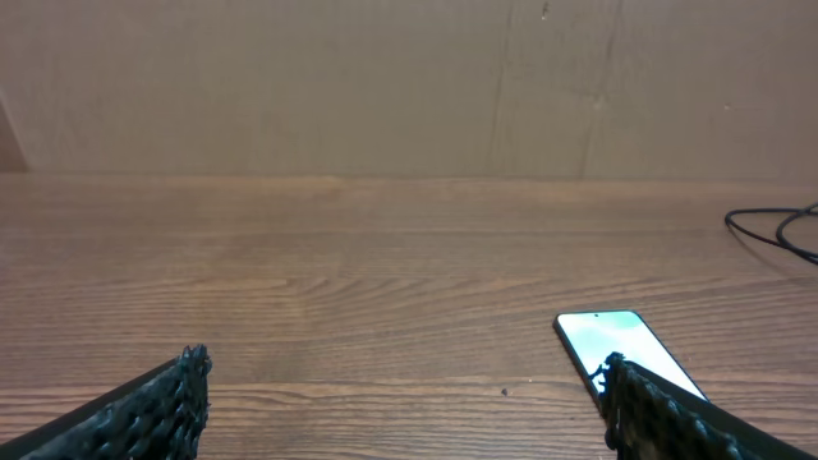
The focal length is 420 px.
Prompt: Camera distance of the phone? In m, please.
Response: Roughly 0.337 m from the viewpoint.

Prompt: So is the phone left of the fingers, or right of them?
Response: The phone? right.

